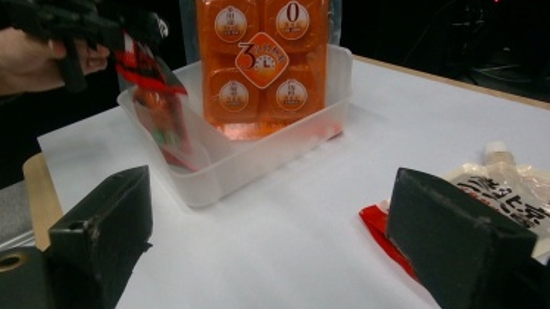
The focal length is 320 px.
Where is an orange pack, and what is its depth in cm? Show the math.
Position in the image: (262, 33)
Opposite edges: (202, 67), (325, 67)
Size in pixels = 325 - 202 = 123 px
True size ≈ 14.4 cm
Distance = focal length * true size / size in pixels = 320 * 14.4 / 123 = 37.5 cm
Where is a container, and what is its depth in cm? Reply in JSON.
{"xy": [233, 162], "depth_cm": 30.0}
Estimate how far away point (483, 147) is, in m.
0.326
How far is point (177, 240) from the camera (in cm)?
29.5
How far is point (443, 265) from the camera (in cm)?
7.3
